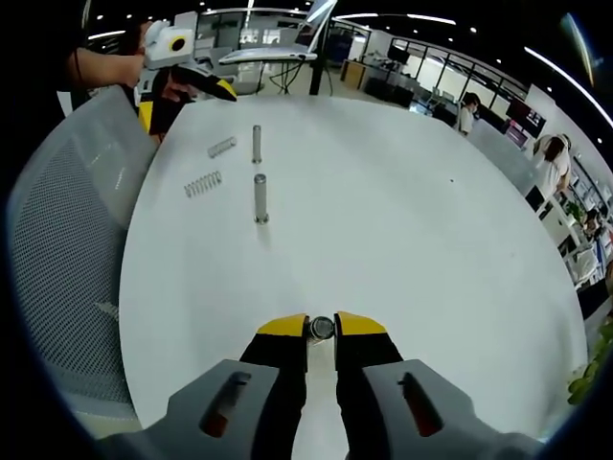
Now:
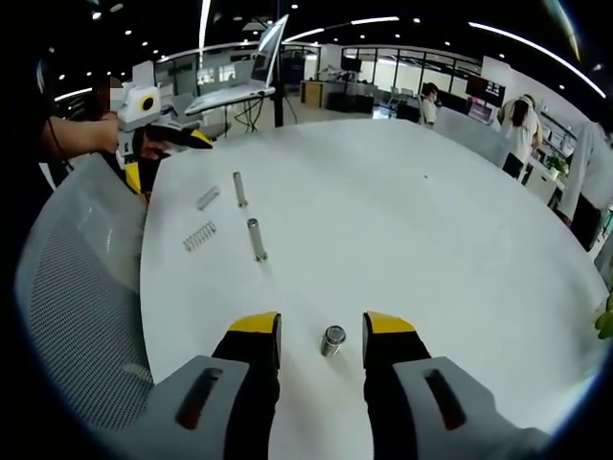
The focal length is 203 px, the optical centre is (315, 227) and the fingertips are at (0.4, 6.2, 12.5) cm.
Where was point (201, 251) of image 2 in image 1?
[201, 199]
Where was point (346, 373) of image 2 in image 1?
[324, 369]
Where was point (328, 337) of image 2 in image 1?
[313, 329]
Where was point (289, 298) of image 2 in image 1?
[281, 270]
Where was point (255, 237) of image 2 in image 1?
[260, 195]
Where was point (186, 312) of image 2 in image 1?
[169, 262]
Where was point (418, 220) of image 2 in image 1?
[434, 222]
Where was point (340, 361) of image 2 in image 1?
[319, 355]
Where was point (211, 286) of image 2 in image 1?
[201, 238]
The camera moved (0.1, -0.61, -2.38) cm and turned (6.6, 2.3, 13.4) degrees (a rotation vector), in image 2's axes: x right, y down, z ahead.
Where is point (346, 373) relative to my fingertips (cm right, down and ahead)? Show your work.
In image 1: (324, 369)
Lens distortion: too large to triangulate
Depth by eye ≈ 14.6 cm
Right of the camera ≈ 2.8 cm
Down from the camera ≈ 13.1 cm
From the fingertips = (right, down, depth) - fingertips = (2.8, 13.1, 14.6) - (0.4, 6.2, 12.5) = (2.4, 6.9, 2.1) cm
Between the fingers? no
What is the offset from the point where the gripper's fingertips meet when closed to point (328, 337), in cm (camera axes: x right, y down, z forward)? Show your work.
In image 1: (313, 329)
Lens distortion: too large to triangulate
Depth by eye ≈ 13.2 cm
Right of the camera ≈ 0.9 cm
Down from the camera ≈ 8.1 cm
From the fingertips = (right, down, depth) - fingertips = (0.9, 8.1, 13.2) - (0.4, 6.2, 12.5) = (0.5, 1.9, 0.7) cm
Between the fingers? no
